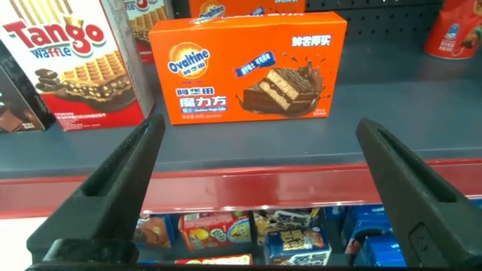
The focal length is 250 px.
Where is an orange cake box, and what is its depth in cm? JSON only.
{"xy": [248, 66], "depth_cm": 23.3}
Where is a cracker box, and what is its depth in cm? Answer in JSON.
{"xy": [68, 38], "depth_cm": 20.9}
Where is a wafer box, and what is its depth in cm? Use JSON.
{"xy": [147, 11], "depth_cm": 35.4}
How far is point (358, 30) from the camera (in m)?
0.431
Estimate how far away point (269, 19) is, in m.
0.218
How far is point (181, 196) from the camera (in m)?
0.227
